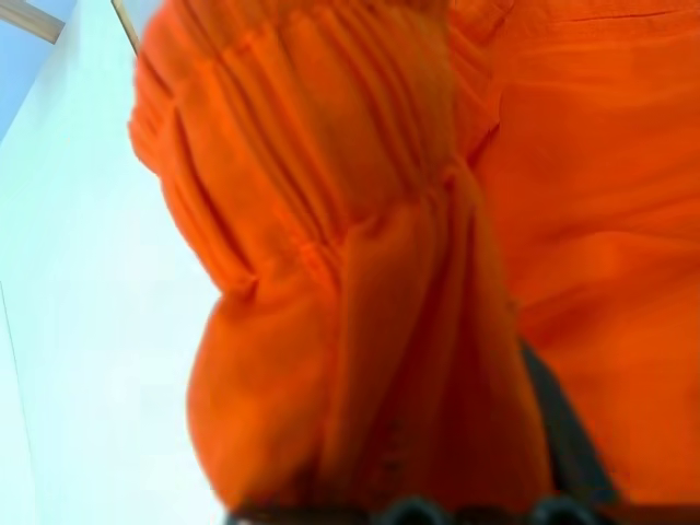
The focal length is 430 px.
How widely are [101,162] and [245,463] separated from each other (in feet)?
1.538

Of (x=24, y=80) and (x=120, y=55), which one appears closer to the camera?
(x=120, y=55)

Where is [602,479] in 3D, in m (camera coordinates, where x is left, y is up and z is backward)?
(-0.047, -0.040, -0.078)

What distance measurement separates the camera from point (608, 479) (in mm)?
77

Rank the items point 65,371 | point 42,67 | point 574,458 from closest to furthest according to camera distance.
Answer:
point 574,458 → point 65,371 → point 42,67

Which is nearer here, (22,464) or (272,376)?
(272,376)

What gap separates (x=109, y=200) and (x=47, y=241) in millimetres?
146

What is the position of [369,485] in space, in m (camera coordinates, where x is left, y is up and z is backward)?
(-0.005, -0.046, -0.087)

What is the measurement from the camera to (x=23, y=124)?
0.604 metres

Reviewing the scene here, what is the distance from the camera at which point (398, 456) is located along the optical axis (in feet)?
0.300

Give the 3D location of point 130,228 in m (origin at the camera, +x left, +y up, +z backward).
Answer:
(0.207, 0.033, -0.409)

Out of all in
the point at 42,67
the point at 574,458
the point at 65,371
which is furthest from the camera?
the point at 42,67

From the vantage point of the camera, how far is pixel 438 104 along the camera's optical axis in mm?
107

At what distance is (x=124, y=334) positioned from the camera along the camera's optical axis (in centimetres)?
39.4

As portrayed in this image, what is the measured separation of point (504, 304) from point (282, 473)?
0.060 meters

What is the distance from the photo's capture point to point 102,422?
0.402 metres

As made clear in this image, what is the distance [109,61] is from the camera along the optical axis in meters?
0.477

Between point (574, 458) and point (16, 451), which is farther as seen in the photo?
point (16, 451)

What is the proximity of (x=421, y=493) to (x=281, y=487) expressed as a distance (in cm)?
3.1

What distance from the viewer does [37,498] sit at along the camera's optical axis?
1.507 ft

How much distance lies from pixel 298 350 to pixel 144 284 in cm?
33.7

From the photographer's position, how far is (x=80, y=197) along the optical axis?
47.8 cm

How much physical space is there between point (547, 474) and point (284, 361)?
57 mm
